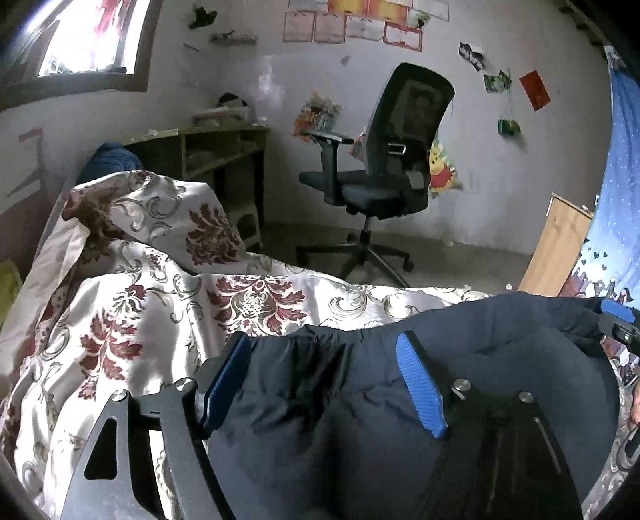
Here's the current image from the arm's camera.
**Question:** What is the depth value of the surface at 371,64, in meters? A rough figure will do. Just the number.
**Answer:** 1.16

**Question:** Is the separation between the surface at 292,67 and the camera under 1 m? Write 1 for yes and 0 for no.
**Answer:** 0

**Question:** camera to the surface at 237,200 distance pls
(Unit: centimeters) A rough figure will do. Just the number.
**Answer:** 134

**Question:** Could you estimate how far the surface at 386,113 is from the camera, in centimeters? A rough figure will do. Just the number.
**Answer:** 65

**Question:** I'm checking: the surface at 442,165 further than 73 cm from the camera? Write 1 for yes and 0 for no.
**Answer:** 1

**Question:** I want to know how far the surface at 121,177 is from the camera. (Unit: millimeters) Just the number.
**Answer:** 279

